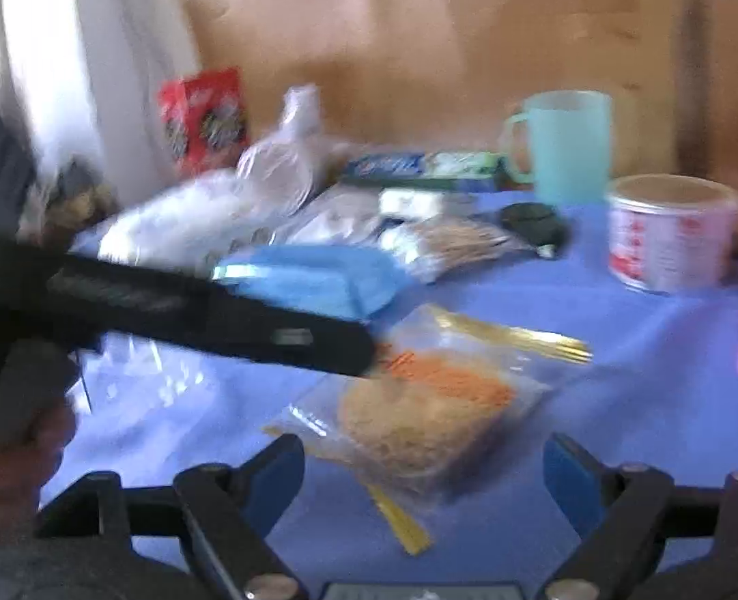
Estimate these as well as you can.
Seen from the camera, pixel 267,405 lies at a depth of 0.249 m.
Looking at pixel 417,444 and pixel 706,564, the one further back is pixel 417,444.
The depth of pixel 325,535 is 0.168 m.
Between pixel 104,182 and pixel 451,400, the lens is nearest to pixel 451,400.
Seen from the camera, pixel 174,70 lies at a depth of 0.826 m.
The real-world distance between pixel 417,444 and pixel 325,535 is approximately 0.050 m.
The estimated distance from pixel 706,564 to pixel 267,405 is 0.221 m.
